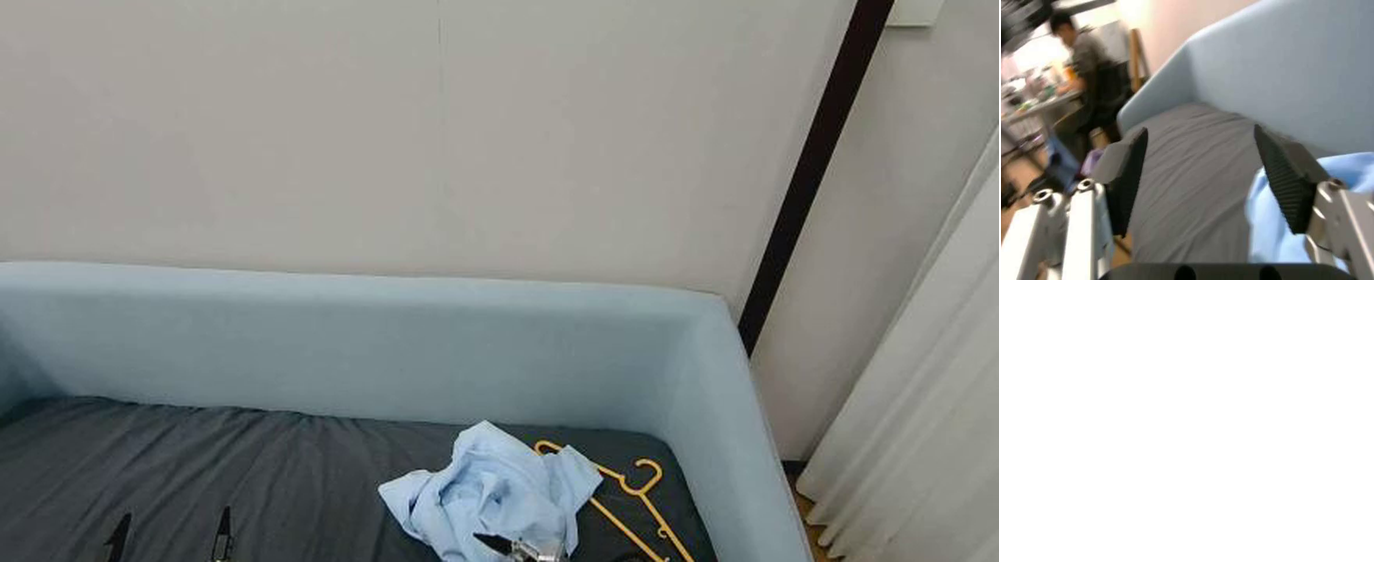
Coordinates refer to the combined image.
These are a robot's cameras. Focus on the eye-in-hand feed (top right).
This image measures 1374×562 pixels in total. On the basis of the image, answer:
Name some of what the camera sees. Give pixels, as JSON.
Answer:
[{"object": "shirt", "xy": [1281, 228]}, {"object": "grey sofa seat", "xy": [1193, 175]}]

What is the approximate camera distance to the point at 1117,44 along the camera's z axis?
454.6cm
